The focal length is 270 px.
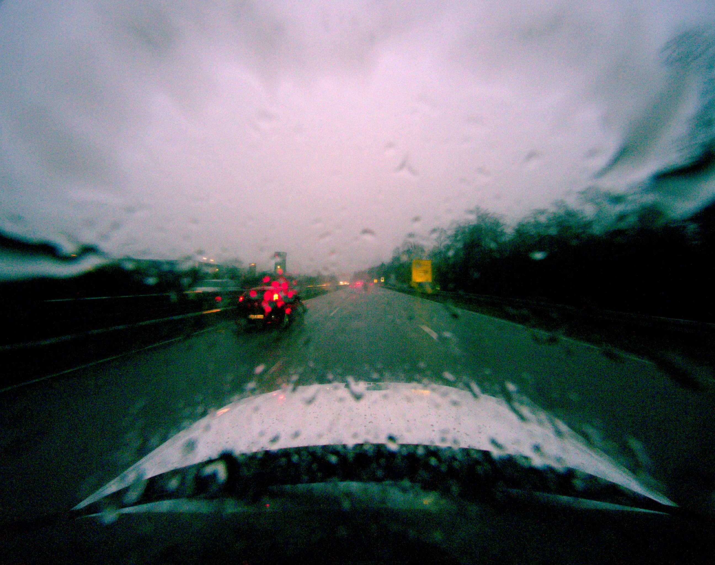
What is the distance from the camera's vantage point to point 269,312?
24.4 feet

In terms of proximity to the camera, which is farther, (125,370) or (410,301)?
(410,301)

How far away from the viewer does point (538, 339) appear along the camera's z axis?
7062mm

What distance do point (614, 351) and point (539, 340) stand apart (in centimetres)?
142

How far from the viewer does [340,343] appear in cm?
687

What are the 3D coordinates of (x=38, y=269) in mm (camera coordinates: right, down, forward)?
(-20767, -700, 17162)

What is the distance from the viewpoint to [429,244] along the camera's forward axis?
41888 millimetres

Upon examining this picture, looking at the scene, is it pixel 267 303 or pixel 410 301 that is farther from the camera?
pixel 410 301

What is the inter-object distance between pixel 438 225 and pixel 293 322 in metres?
35.5

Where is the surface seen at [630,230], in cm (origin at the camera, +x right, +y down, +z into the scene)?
(3465, -649, 3463)

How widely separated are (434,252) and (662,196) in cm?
2432

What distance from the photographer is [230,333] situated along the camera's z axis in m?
7.16

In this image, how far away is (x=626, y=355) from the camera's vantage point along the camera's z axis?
5.54 metres

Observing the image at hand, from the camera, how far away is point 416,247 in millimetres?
42257

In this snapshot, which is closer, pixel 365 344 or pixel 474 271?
pixel 365 344

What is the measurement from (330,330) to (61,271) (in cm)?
2241

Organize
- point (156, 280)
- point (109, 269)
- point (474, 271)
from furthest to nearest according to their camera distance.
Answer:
point (474, 271) → point (156, 280) → point (109, 269)

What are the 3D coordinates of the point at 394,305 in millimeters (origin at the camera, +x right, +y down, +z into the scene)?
(5158, 3863, 42660)

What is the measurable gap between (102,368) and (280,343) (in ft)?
11.0

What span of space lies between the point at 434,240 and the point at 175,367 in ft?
132

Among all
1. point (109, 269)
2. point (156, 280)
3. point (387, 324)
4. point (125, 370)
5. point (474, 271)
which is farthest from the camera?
point (474, 271)

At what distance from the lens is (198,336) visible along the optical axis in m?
6.96

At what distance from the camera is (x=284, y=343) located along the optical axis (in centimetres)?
676
